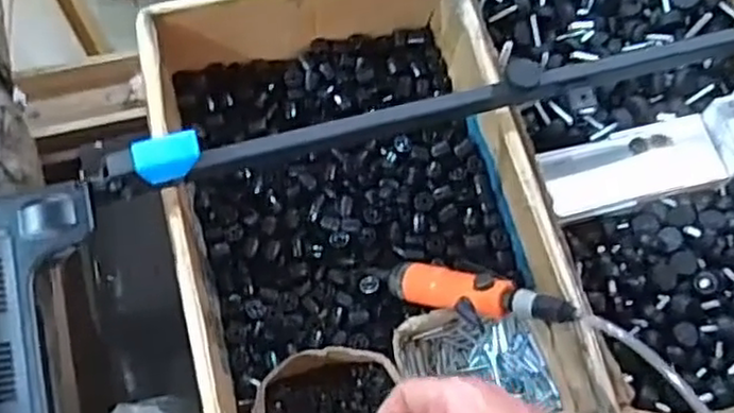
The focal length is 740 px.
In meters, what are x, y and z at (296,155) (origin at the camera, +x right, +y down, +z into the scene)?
(-0.083, -0.060, 0.872)

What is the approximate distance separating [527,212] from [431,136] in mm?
177

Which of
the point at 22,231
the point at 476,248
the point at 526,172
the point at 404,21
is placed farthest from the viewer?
the point at 404,21

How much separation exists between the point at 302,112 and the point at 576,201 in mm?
378

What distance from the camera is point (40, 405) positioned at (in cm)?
55.5

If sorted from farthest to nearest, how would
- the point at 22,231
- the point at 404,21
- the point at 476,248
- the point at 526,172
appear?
1. the point at 404,21
2. the point at 476,248
3. the point at 526,172
4. the point at 22,231

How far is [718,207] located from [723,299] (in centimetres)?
10.9

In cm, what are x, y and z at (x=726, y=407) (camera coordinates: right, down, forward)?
(34.9, 19.6, 72.0)

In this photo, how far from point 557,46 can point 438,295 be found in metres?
0.344

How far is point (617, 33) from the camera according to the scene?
34.91 inches

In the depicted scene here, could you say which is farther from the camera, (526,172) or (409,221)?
(409,221)

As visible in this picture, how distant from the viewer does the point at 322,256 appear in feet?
2.687

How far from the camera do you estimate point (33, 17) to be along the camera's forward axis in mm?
1196

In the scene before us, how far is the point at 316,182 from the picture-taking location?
839mm

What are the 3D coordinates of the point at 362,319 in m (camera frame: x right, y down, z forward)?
(-0.005, 0.119, 0.775)

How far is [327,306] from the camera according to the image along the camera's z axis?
0.805 m

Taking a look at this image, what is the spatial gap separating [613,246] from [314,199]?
0.329m

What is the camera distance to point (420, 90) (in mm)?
880

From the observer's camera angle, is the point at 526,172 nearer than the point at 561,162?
Yes

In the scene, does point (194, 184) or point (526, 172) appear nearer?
point (526, 172)

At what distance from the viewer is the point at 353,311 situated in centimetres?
79.0

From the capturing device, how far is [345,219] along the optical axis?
2.712 feet

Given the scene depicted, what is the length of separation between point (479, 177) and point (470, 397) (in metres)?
0.373
